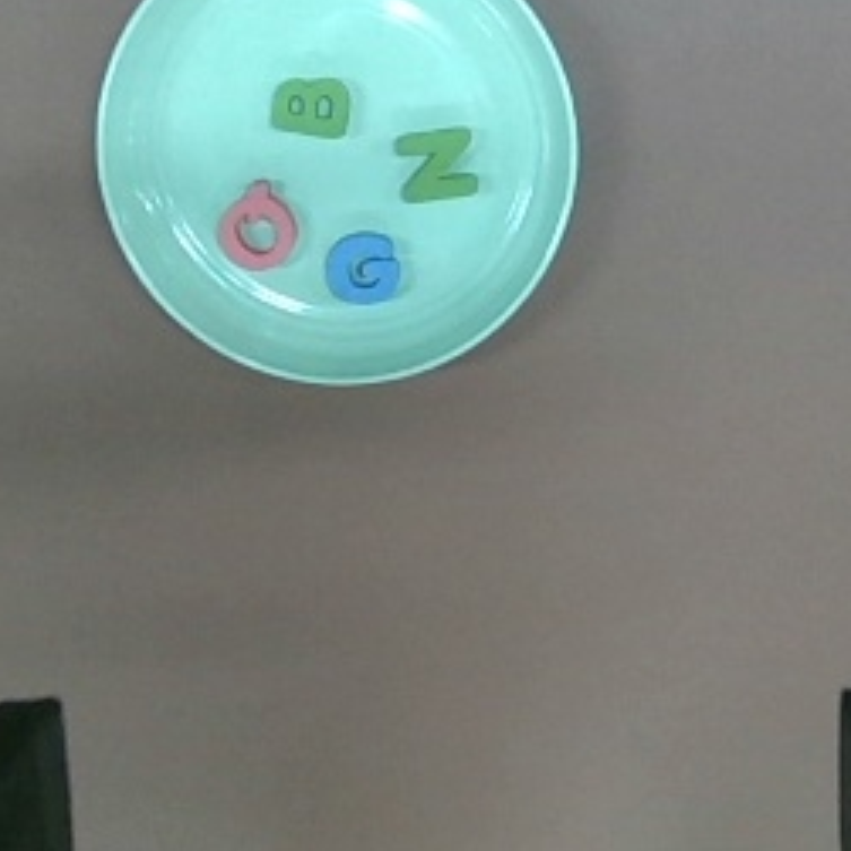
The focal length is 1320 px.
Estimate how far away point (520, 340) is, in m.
0.585
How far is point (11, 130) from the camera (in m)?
0.564
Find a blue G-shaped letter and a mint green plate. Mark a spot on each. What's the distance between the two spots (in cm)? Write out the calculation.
Blue G-shaped letter: pixel (364, 266), depth ≈ 56.9 cm
Mint green plate: pixel (340, 123), depth ≈ 56.1 cm
Difference across the image ≈ 6.2 cm
Depth difference = 56.9 − 56.1 = 0.8 cm
Straight-line distance = √(difference across the image² + depth difference²) = √(6.2² + 0.8²) = 6.3 cm
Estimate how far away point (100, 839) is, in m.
0.628
